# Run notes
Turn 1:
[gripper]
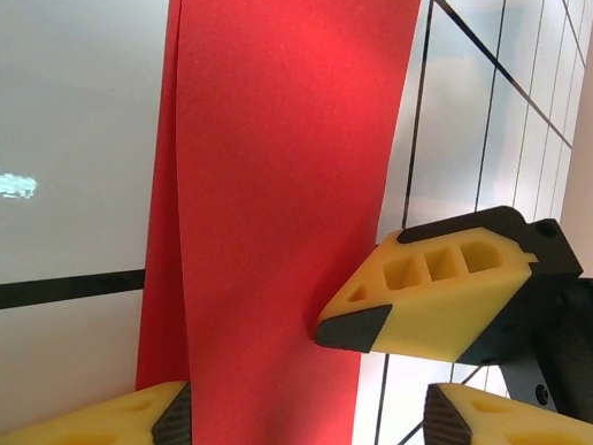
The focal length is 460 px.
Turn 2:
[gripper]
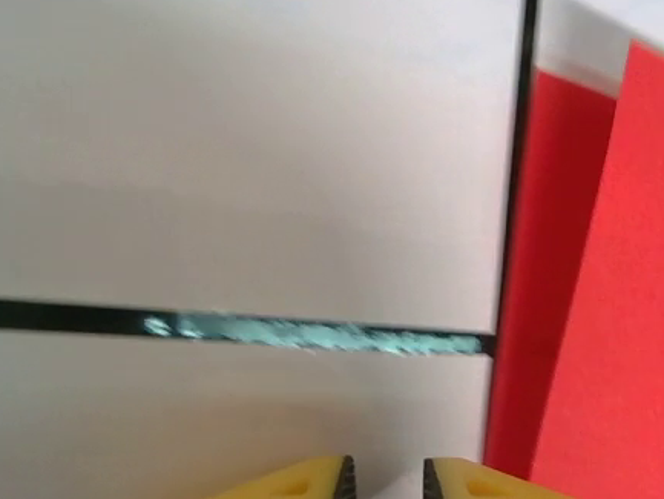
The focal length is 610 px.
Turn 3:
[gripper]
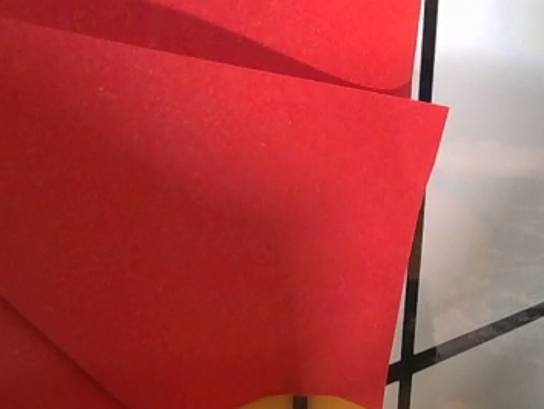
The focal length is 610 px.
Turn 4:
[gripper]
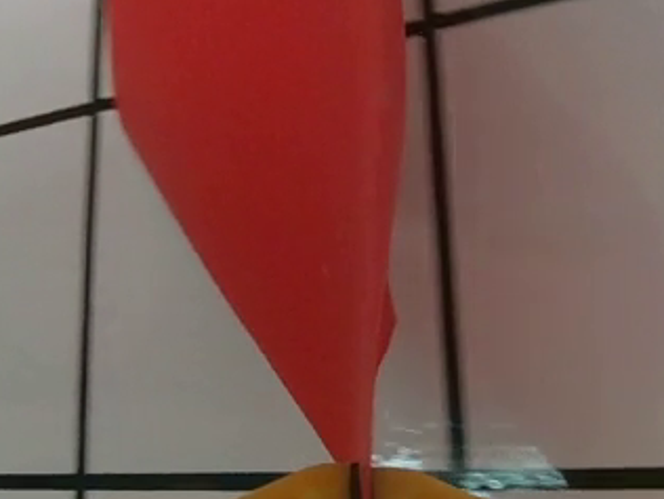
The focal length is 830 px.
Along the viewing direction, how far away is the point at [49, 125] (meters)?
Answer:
~0.240 m
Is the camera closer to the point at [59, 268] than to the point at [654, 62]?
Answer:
Nope
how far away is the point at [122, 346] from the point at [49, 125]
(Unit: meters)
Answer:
~0.072 m
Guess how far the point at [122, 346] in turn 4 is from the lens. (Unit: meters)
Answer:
~0.214 m
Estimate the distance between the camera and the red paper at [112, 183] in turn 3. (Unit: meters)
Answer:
~0.071 m
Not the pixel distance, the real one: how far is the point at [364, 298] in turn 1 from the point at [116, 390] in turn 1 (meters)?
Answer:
~0.073 m
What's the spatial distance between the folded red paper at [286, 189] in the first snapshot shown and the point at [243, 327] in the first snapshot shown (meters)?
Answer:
~0.037 m
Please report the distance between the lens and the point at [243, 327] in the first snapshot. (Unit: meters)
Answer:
~0.113 m
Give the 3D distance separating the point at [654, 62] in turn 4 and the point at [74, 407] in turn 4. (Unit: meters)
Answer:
~0.162 m
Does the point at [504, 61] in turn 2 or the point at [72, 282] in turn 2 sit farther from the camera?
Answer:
The point at [504, 61] in turn 2
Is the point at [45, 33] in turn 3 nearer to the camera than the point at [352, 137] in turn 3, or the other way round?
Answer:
The point at [45, 33] in turn 3
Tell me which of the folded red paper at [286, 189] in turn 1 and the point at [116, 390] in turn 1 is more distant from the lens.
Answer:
The folded red paper at [286, 189] in turn 1
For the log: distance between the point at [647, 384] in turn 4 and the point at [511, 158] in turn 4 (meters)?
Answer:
~0.053 m
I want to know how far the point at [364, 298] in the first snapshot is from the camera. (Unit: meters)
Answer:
~0.134 m
